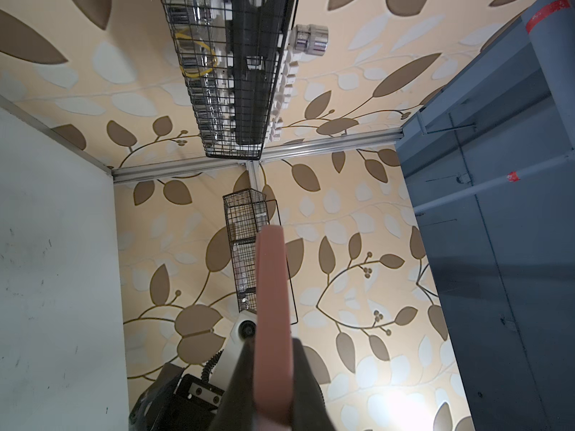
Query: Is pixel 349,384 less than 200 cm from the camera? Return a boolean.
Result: true
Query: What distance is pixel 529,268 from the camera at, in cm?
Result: 240.1 cm
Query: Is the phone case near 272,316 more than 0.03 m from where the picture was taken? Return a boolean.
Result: true
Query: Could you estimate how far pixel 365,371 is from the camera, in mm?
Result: 722 mm
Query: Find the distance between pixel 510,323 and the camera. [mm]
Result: 2598 mm
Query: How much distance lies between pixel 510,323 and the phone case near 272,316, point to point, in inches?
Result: 139.2 in
